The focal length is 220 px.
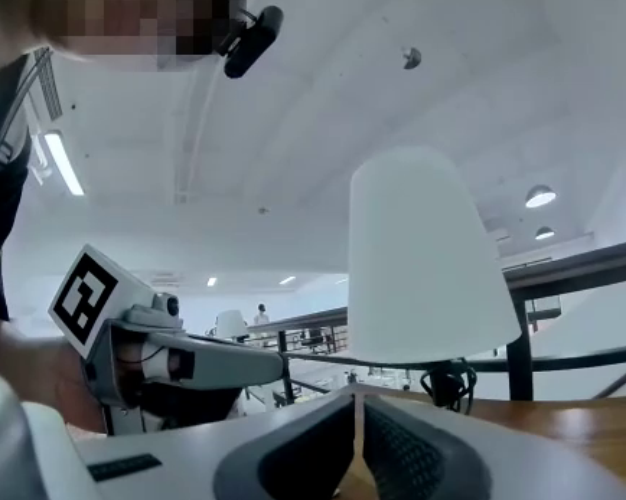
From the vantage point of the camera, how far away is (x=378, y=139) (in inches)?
136.32

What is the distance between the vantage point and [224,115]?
2870 millimetres

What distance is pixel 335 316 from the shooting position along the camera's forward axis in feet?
3.152

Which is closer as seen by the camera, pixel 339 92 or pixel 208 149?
pixel 339 92

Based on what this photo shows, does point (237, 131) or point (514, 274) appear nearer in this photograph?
point (514, 274)

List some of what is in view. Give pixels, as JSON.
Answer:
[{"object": "lamp", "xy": [426, 261]}]

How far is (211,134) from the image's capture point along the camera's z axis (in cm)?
312.7

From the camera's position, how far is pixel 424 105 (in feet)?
9.075

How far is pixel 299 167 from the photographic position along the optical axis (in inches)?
160.25

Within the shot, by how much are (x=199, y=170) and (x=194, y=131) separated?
3.677 feet

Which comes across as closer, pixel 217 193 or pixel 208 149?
pixel 208 149

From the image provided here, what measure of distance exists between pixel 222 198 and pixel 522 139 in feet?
19.590

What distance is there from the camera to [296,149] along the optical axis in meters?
3.652

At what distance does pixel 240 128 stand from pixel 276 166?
987 mm

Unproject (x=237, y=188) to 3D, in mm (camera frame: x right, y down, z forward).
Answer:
(-1511, -1242, 4423)

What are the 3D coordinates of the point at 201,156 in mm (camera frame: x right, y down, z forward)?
(-1826, -1537, 3465)

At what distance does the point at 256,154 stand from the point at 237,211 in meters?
1.493

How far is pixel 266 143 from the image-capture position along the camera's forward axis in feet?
11.409
